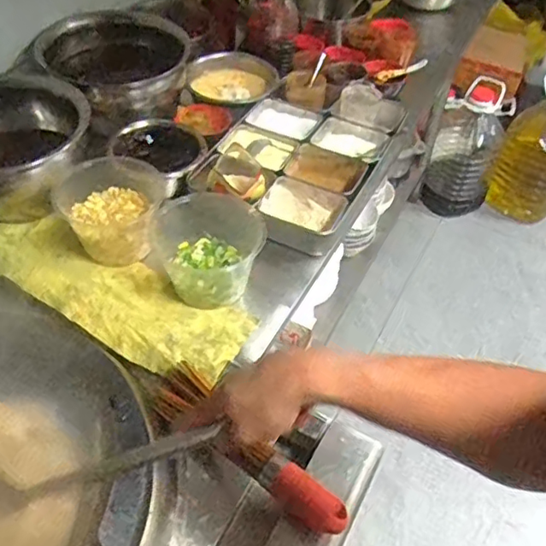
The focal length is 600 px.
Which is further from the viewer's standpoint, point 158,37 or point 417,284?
point 417,284

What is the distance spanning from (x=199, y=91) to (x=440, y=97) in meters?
0.945

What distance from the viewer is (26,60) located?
3.509ft

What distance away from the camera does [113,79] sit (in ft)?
4.117

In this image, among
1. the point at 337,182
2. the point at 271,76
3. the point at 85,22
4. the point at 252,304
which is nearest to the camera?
the point at 252,304

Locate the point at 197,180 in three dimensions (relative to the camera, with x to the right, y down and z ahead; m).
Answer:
(-0.135, -0.166, 1.082)

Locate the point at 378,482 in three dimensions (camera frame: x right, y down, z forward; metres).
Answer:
(0.247, 0.491, 1.405)

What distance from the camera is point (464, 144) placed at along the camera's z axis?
6.779 ft

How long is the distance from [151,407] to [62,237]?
14.43 inches

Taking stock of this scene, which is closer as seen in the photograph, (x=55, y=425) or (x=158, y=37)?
(x=55, y=425)

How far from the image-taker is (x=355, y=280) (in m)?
1.796

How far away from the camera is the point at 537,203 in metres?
2.297

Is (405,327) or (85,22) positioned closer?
(85,22)

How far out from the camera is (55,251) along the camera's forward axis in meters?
0.999

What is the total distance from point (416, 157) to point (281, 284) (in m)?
1.238

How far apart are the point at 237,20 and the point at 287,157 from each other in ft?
1.703

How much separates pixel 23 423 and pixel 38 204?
1.355ft

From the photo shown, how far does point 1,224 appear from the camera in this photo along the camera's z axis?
1.042 m

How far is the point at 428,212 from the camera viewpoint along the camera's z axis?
219.7 cm

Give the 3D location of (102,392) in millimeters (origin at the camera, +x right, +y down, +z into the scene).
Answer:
(-213, 150, 754)

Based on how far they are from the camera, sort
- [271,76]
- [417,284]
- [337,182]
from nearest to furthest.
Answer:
[337,182], [271,76], [417,284]

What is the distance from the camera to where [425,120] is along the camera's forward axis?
6.388ft

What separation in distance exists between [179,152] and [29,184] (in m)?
0.311
